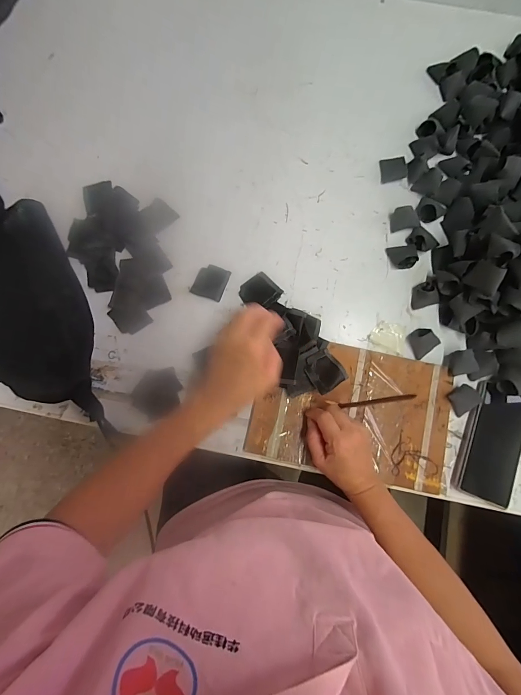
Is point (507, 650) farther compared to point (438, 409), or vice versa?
point (438, 409)

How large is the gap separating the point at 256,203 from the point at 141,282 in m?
0.223

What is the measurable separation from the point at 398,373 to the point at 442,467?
141 millimetres

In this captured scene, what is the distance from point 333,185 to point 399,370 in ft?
1.047

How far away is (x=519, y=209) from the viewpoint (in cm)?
46.6

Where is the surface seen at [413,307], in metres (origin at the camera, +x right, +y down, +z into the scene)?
(0.236, -0.062, 0.502)

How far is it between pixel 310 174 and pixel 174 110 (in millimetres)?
267

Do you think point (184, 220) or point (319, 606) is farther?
point (184, 220)

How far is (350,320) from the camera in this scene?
0.498 meters

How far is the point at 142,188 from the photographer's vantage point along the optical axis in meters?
0.536

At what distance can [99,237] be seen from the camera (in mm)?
514

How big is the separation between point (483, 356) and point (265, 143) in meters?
0.485

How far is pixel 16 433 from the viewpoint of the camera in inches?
48.60

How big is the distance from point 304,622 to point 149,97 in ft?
2.475

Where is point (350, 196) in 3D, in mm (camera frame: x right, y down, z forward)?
(149, -248, 537)

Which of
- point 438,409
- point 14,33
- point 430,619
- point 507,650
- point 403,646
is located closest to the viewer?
point 403,646

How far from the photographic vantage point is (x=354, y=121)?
0.562 m

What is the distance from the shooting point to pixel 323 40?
574 mm

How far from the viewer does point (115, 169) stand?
53.9 centimetres

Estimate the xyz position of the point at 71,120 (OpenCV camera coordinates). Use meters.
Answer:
(-0.324, -0.388, 0.560)

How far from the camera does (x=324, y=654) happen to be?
21.1 cm

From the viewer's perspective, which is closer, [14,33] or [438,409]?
[438,409]

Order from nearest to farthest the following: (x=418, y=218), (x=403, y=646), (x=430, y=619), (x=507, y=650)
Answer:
(x=403, y=646), (x=430, y=619), (x=507, y=650), (x=418, y=218)
